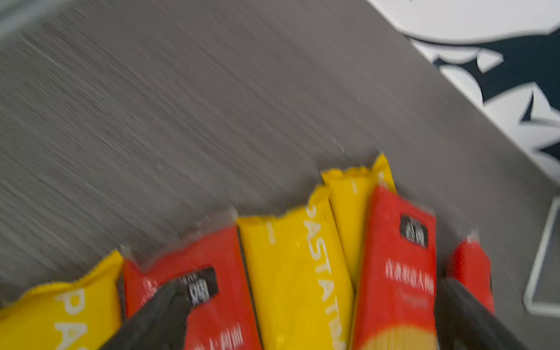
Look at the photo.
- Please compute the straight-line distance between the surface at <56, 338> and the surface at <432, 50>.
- 555 mm
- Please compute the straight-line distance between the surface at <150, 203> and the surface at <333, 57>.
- 263 mm
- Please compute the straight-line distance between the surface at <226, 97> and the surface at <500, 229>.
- 406 mm
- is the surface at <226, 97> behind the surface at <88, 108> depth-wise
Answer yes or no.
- yes
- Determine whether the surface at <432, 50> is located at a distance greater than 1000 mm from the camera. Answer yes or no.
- no
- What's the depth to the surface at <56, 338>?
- 213 mm
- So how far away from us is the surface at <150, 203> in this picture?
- 272 mm
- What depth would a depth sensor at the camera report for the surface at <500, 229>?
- 434 mm
